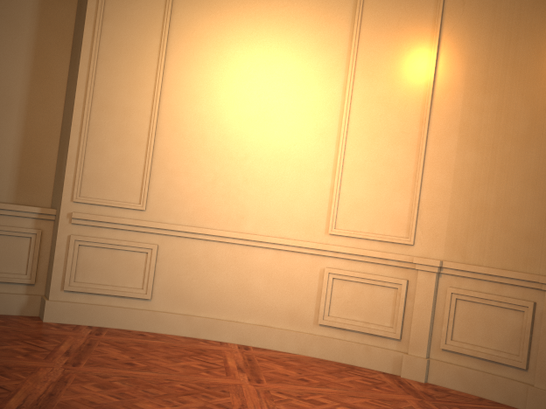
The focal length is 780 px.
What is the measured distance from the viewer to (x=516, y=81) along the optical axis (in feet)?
17.4

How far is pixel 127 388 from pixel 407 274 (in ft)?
7.61

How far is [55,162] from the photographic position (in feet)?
22.2

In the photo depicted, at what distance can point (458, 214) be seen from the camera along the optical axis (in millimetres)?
5512

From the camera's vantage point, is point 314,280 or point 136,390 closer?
point 136,390

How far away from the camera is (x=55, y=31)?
22.0 feet

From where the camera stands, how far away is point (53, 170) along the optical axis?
675 cm

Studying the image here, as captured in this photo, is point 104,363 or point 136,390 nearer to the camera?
point 136,390

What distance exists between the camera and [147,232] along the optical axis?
20.8 ft

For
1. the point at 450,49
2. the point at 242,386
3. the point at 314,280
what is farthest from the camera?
the point at 314,280

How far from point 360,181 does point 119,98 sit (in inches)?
80.8

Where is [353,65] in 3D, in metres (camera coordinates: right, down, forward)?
(0.64, -1.09, 6.06)

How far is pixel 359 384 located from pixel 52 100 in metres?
3.58

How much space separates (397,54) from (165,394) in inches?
123

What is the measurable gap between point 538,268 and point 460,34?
1824 millimetres

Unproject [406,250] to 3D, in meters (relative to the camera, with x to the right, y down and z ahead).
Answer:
(1.00, 0.34, 5.75)

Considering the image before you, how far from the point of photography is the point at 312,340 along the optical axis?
6033mm

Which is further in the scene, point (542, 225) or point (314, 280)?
point (314, 280)

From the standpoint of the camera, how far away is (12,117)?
660 cm

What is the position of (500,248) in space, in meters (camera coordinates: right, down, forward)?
(1.56, 0.30, 5.26)

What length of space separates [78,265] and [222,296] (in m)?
1.18

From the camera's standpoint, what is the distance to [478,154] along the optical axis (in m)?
5.46

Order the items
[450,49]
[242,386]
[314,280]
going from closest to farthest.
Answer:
[242,386]
[450,49]
[314,280]
